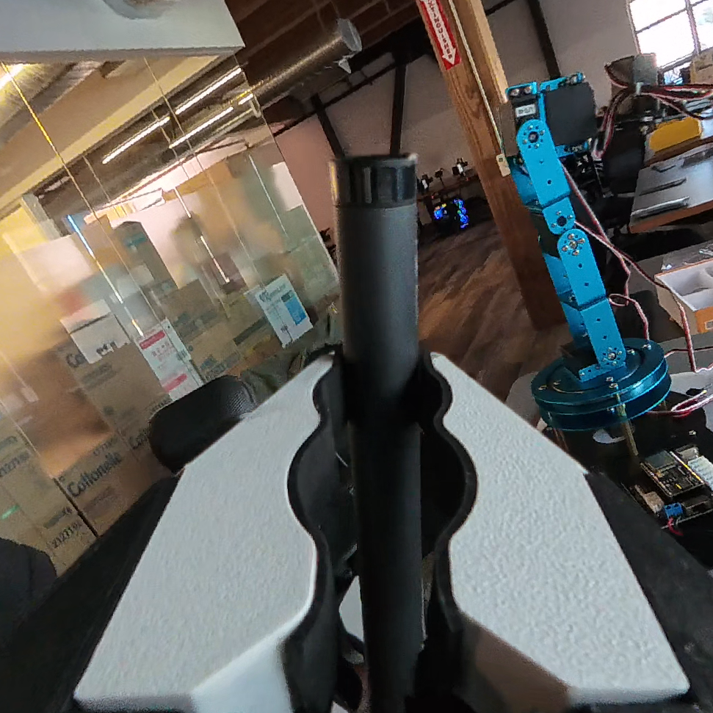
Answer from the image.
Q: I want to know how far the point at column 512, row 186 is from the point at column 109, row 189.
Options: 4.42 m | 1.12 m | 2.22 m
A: 2.22 m
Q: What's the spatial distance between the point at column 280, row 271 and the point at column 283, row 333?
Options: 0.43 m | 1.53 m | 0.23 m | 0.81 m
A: 0.43 m
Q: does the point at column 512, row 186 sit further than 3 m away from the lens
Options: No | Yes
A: Yes
